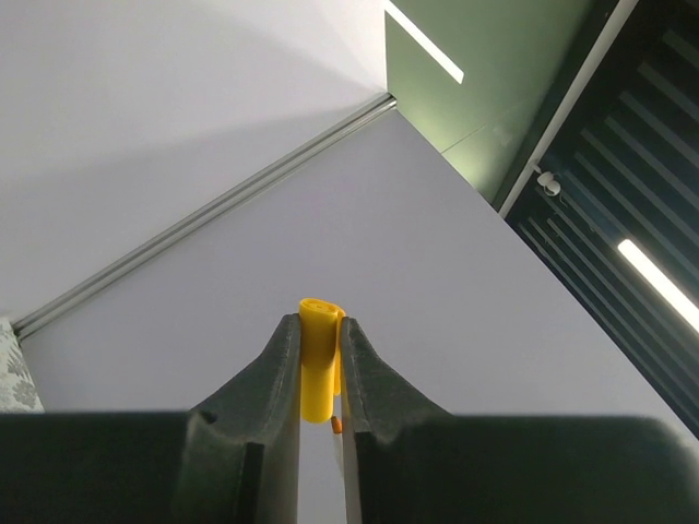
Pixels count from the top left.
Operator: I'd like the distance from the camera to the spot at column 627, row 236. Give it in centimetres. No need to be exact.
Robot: I'd say 250 centimetres.
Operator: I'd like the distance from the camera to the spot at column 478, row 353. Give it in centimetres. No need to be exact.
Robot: I'd say 89 centimetres.
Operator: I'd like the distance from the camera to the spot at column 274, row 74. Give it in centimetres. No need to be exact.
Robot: I'd say 82 centimetres.
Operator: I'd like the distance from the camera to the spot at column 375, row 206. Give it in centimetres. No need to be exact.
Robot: I'd say 101 centimetres.
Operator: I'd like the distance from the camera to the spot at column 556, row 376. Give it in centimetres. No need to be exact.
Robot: I'd say 86 centimetres.
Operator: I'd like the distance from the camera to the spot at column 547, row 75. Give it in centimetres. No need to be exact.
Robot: I'd say 212 centimetres.
